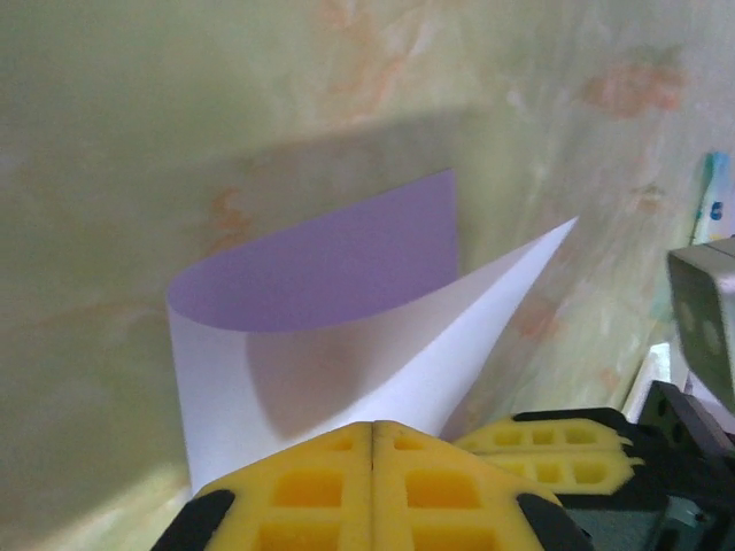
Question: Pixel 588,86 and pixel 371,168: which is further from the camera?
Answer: pixel 588,86

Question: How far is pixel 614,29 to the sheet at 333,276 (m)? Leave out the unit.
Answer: 0.172

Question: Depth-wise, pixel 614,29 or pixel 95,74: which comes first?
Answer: pixel 95,74

